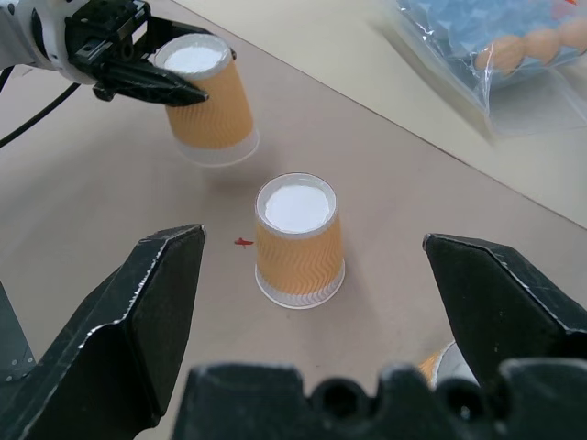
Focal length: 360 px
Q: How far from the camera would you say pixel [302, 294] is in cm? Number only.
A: 26.7
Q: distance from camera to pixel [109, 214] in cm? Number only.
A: 34.7
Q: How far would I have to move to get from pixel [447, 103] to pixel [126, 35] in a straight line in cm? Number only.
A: 36.0
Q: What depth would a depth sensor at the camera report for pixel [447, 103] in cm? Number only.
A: 44.1
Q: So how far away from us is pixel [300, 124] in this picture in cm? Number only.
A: 42.6
